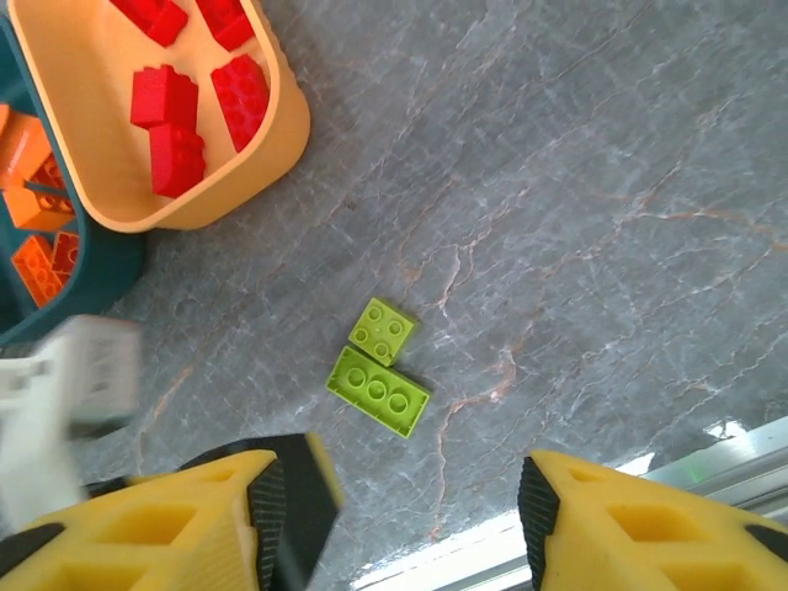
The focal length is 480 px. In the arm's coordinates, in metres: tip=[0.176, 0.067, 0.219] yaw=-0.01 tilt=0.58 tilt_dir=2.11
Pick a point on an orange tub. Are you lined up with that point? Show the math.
Orange tub: pixel (277, 148)
Where the gripper would land: (512, 359)
Offset right in the picture ≈ -0.135 m
Offset up in the picture ≈ 0.130 m
Picture right, in the arm's axes = (cos(yaw), sin(yaw)) = (cos(-0.01), sin(-0.01)) = (1.000, -0.010)
Picture up, in the arm's axes = (-sin(yaw), cos(yaw)) = (0.010, 1.000)
Move = offset right · picture right + offset up · picture up = -0.135 · (1.000, -0.010) + 0.130 · (0.010, 1.000) = (-0.134, 0.131) m
New position = tip + move = (0.176, 0.067) + (-0.134, 0.131) = (0.042, 0.198) m
Length of the move = √((-0.134)² + 0.131²) = 0.187 m
Lined up (within 0.02 m)? 0.187 ≥ 0.02, so no
